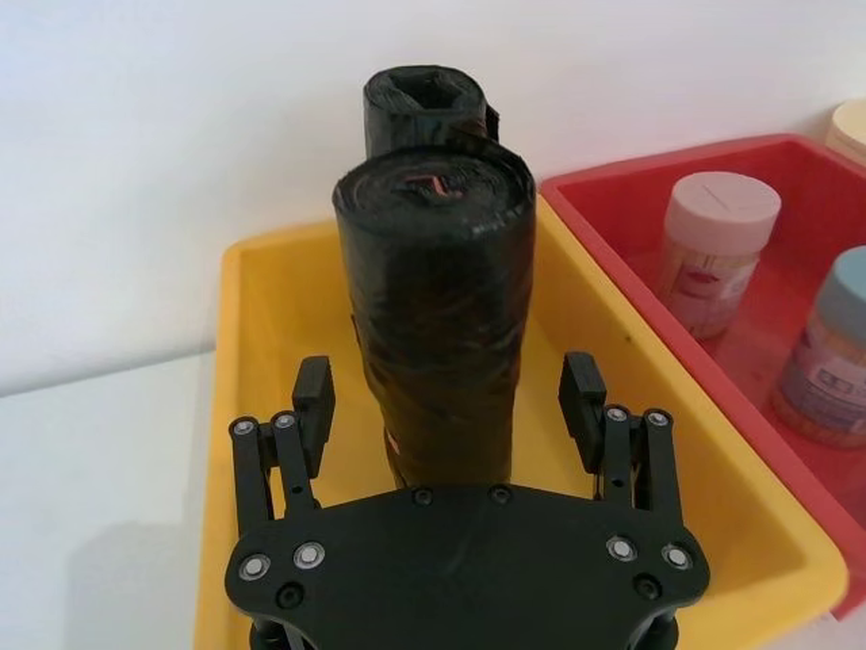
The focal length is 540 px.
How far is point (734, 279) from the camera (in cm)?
29.6
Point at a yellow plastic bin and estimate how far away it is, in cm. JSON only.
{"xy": [780, 574], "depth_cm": 15.5}
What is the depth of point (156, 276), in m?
0.303
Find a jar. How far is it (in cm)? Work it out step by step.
Pixel: (723, 213)
Edge pixels: (666, 237), (753, 268)
Apparent size = sqrt((753 - 666)**2 + (268 - 237)**2) = 92 px
Physical size ~ 5.0 cm
Distance from the camera = focal length * physical size / apparent size = 540 * 5.0 / 92 = 29.3 cm
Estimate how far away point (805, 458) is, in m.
0.260
